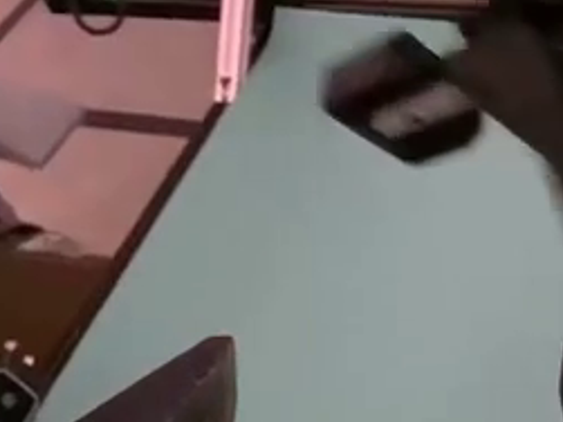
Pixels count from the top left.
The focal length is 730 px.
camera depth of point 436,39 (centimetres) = 63
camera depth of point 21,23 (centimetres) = 243
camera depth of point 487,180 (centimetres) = 51
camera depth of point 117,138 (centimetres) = 189
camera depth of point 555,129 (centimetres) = 19
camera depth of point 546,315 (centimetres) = 43
